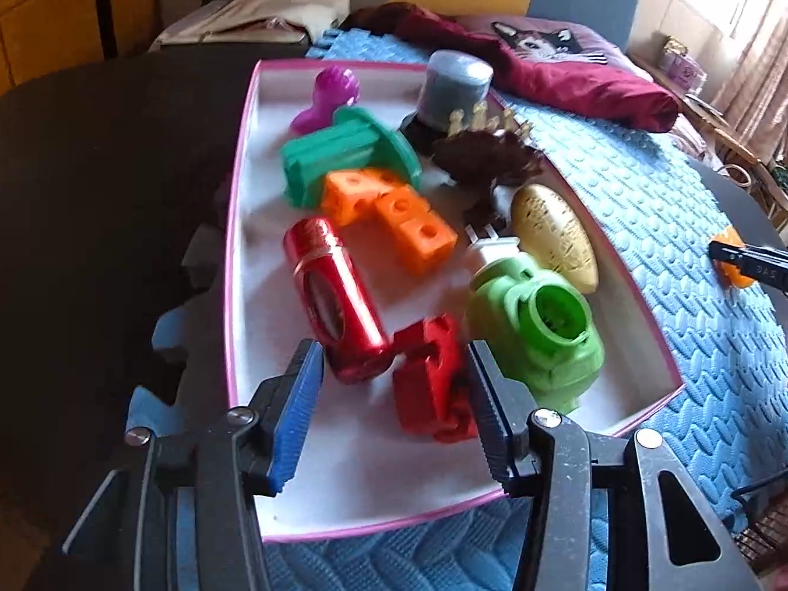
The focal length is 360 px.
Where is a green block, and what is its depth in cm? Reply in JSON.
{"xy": [356, 141], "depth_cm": 17.5}
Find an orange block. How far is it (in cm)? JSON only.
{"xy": [350, 192], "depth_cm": 16.2}
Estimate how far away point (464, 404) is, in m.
0.104
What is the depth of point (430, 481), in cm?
11.2
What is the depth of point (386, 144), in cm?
17.9
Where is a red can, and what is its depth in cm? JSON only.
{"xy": [330, 287], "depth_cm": 12.5}
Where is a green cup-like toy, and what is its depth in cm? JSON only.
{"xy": [534, 320], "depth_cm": 11.6}
